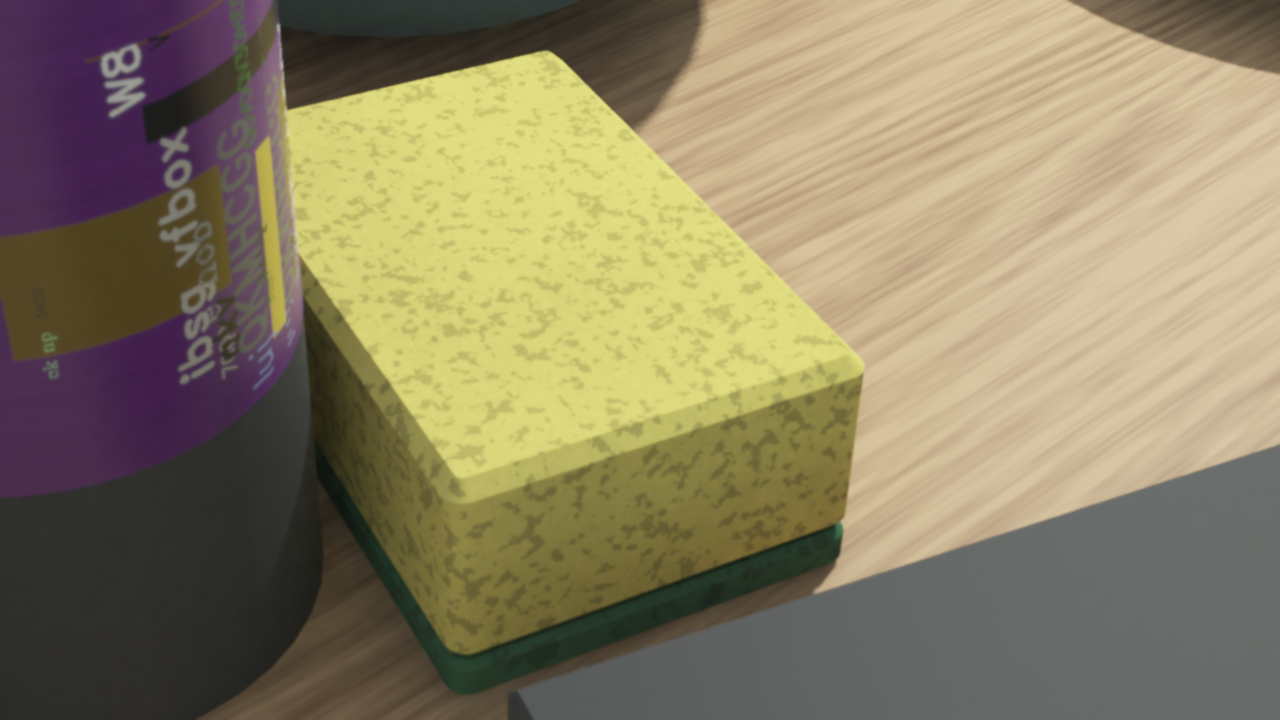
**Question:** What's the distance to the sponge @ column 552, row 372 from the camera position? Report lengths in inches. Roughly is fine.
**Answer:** 9

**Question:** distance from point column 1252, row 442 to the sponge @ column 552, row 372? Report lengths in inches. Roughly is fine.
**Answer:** 4

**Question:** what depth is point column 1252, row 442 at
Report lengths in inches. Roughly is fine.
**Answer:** 11

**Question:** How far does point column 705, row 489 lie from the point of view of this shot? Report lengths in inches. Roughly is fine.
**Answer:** 10

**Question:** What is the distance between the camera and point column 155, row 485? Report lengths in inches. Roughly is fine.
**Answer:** 8

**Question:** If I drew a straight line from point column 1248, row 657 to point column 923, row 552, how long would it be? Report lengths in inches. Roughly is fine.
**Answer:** 2

